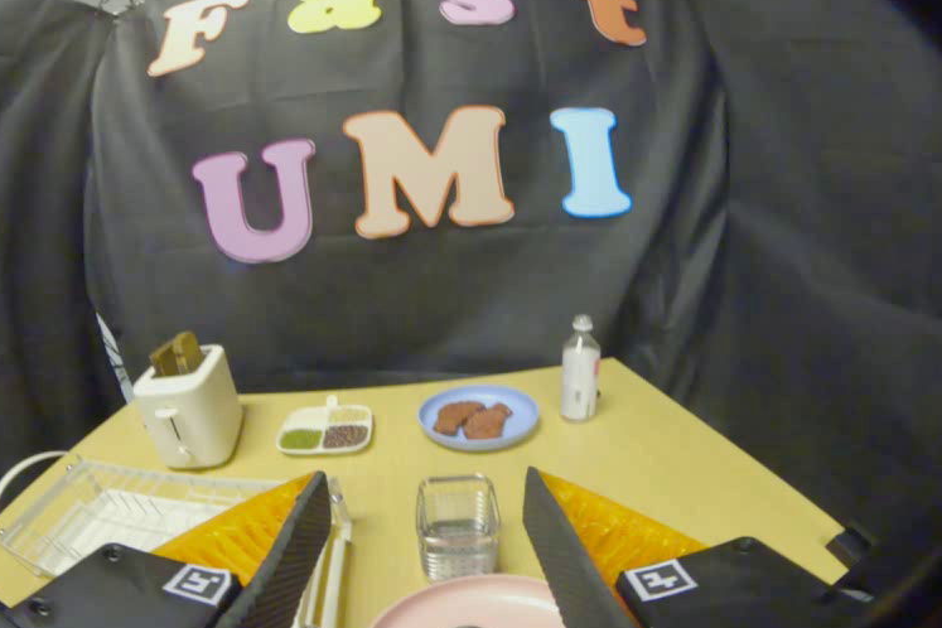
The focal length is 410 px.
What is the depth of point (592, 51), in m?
0.751
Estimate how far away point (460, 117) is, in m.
0.802
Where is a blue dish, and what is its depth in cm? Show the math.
Pixel: (469, 394)
Opposite edges: (419, 418), (539, 418)
Apparent size = 539 - 419 = 120 px
Physical size ≈ 19.9 cm
Distance = focal length * physical size / apparent size = 410 * 19.9 / 120 = 68.0 cm
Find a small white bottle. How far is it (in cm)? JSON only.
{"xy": [581, 356], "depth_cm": 63.2}
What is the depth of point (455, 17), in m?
0.714
